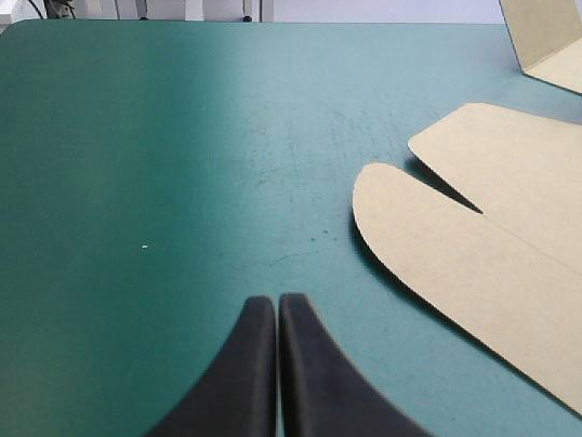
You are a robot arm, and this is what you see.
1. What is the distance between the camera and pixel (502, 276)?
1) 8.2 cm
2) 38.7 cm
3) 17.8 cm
2
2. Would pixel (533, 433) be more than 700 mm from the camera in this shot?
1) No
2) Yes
1
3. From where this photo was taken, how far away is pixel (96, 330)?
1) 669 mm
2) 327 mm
2
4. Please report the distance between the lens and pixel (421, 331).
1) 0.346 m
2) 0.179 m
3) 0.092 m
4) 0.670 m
1
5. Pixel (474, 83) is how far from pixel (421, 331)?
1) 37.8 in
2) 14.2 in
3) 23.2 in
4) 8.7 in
2
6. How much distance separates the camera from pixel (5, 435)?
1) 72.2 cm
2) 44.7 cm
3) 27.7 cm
3
